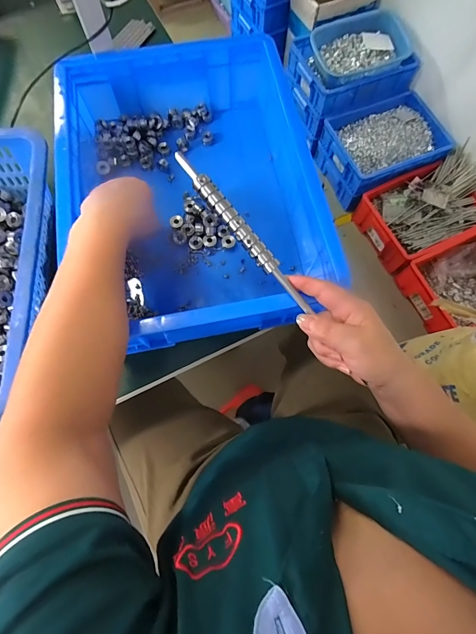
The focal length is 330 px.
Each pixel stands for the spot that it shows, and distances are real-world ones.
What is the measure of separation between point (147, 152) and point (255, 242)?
29.7 cm

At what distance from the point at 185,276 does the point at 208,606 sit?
35.4cm

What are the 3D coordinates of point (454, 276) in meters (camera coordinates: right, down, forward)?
(0.857, -0.165, 1.298)

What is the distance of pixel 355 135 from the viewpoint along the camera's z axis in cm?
130.2

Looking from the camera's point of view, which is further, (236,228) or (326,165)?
(326,165)

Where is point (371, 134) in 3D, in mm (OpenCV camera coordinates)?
(540, -747, 1313)

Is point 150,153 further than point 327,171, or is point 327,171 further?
point 327,171

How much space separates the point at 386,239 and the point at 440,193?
1.045 feet

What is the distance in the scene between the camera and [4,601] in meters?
0.18

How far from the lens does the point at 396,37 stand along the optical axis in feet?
4.11

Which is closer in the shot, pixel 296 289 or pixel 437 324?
pixel 296 289

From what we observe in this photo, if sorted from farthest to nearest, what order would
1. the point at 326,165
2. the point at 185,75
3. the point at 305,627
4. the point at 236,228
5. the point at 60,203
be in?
the point at 326,165 → the point at 185,75 → the point at 60,203 → the point at 236,228 → the point at 305,627

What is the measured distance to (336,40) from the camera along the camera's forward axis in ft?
4.22

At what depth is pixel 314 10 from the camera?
4.054 ft

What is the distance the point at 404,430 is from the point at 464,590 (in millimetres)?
195

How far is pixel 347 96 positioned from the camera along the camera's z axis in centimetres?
124.1

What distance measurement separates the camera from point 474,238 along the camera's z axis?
1.22 m

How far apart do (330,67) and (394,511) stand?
154.2 centimetres

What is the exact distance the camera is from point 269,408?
2.197 feet

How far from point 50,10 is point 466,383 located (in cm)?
109.8

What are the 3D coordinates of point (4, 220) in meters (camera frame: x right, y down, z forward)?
(-0.312, -0.130, 0.437)

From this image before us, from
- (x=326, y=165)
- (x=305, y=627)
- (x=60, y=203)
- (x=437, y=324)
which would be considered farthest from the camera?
(x=326, y=165)

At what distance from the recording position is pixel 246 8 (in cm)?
143.5
